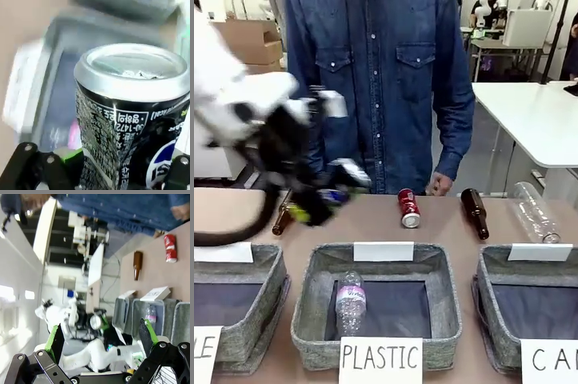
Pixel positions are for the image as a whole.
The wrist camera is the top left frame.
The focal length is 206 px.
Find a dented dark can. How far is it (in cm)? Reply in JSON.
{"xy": [131, 114], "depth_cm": 8.1}
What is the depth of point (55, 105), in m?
0.394
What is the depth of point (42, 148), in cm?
37.4
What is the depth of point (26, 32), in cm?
41.8
